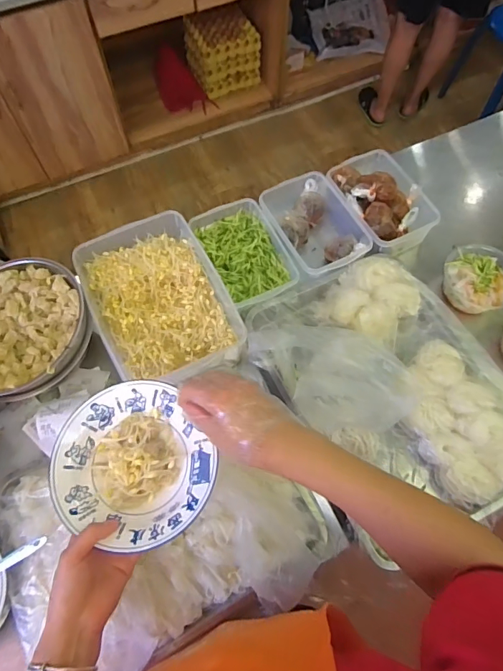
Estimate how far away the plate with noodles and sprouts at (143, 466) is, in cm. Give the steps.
Opposite edges: (133, 380), (133, 554)
Actual span ≈ 21.6 cm
Span in pixels = 554 - 380 = 174 px
Focal length ≈ 440 px
Distance = focal length · actual span / span in pixels = 440 · 21.6 / 174 = 54.6 cm
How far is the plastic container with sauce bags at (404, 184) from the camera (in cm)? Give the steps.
Opposite edges: (345, 160), (411, 268)
Actual span ≈ 26.9 cm
Span in pixels = √((411 - 345)² + (268 - 160)²) = 127 px
Distance = focal length · actual span / span in pixels = 440 · 26.9 / 127 = 93.2 cm
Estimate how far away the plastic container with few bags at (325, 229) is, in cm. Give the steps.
Opposite edges: (289, 179), (344, 267)
Actual span ≈ 21.6 cm
Span in pixels = √((344 - 289)² + (267 - 179)²) = 104 px
Distance = focal length · actual span / span in pixels = 440 · 21.6 / 104 = 91.4 cm
